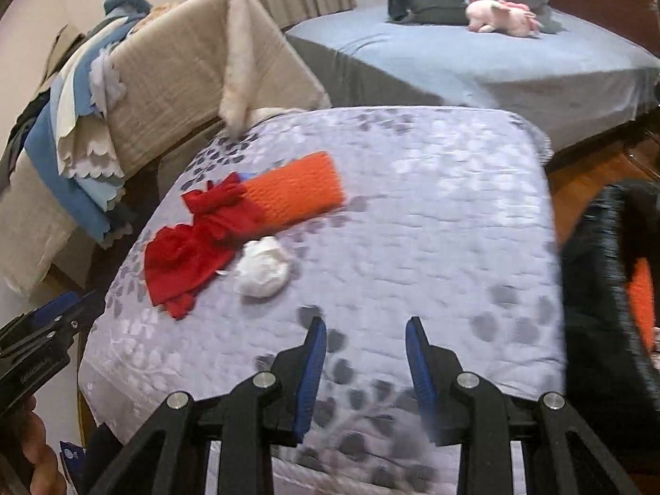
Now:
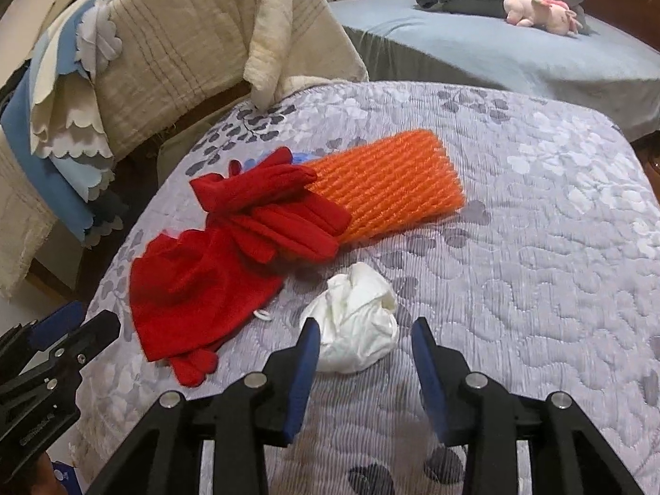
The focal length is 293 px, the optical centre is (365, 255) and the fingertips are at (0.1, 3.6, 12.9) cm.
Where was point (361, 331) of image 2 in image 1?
[256, 268]
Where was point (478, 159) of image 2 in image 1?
[371, 165]
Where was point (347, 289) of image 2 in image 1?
[254, 248]
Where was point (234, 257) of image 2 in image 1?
[207, 238]
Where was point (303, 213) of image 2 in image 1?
[241, 211]
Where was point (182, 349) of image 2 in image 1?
[173, 295]
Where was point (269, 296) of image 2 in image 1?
[226, 261]
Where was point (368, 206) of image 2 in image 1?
[280, 204]
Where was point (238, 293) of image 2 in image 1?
[208, 260]
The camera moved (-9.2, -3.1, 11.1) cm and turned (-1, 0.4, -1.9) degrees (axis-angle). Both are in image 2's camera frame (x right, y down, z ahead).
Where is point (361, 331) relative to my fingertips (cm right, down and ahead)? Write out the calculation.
Same point in image 1: (256, 268)
Lens distortion: too large to triangulate
Estimated depth ≈ 12.8 cm
Right of the camera = (x − centre x) × depth ÷ focal length = (361 − 365) × 12.8 ÷ 293 = -0.2 cm
Down from the camera = (y − centre y) × depth ÷ focal length = (331 − 255) × 12.8 ÷ 293 = 3.3 cm
From the fingertips = (right, down, depth) − fingertips = (-0.2, 3.3, 12.8) − (0.1, 3.6, 12.9) = (-0.3, -0.3, -0.1) cm
Between the fingers? yes
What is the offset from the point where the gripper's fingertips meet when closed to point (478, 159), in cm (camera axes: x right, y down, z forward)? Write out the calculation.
Same point in image 1: (371, 165)
Lens distortion: too large to triangulate
Estimated depth ≈ 23.8 cm
Right of the camera ≈ 10.0 cm
Down from the camera ≈ -8.6 cm
From the fingertips = (right, down, depth) − fingertips = (10.0, -8.6, 23.8) − (0.1, 3.6, 12.9) = (9.9, -12.2, 10.9) cm
Between the fingers? no
